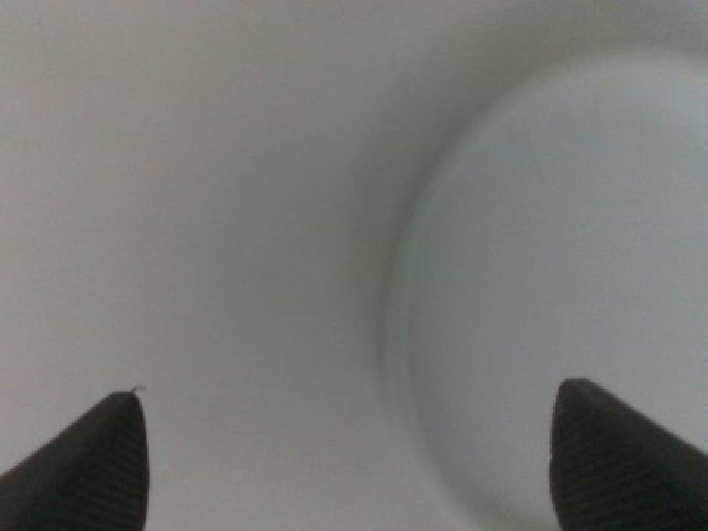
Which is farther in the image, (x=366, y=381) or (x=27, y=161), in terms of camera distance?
(x=366, y=381)

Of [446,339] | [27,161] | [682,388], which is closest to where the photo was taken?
[27,161]

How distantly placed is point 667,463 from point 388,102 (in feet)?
0.544

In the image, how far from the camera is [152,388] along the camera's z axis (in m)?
0.212

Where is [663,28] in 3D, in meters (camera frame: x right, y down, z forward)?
(0.118, -0.091, 0.262)

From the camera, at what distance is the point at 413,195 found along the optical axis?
0.766 feet

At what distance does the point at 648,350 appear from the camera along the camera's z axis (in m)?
0.267

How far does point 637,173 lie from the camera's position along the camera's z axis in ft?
0.854

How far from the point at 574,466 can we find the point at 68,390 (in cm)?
15.6

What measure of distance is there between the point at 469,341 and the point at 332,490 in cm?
7.1

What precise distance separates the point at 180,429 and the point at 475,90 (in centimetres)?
15.4

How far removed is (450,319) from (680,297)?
99 mm

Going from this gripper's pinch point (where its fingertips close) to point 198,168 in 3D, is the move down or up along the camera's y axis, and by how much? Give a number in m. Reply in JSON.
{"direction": "up", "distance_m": 0.062}

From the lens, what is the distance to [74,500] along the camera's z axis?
0.089 meters

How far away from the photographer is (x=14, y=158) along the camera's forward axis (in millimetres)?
196

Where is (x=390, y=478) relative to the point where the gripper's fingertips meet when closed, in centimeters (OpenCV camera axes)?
(1.3, 4.3, 11.5)

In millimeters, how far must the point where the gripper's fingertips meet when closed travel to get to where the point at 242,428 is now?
111

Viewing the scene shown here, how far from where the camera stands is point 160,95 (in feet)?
0.680

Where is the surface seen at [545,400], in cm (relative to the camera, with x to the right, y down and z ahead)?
(7.1, 5.1, 25.4)

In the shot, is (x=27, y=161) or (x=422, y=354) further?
(x=422, y=354)

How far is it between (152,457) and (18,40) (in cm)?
13.4

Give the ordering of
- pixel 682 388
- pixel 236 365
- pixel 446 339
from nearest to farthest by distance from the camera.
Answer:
pixel 236 365 < pixel 446 339 < pixel 682 388

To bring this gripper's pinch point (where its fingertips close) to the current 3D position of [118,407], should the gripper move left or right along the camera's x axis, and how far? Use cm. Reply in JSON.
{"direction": "left", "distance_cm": 3.7}

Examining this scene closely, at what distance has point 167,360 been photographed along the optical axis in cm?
21.3

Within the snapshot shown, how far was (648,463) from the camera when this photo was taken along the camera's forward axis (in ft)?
0.292

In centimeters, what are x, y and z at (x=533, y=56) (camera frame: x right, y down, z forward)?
(6.4, -7.5, 24.4)

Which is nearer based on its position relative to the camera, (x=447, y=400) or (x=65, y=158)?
(x=65, y=158)
